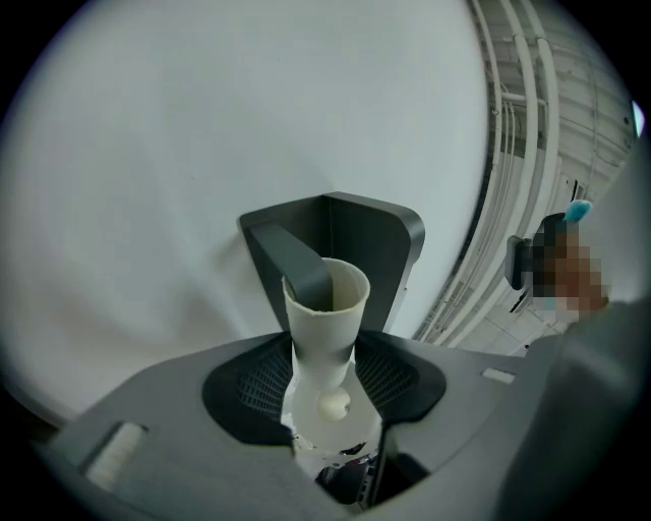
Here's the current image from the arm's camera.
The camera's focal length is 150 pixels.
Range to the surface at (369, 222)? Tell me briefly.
It's about 123 mm away.
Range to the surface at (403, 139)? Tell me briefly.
It's about 186 mm away.
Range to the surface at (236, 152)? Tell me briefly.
It's about 96 mm away.
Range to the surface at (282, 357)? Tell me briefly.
It's about 82 mm away.
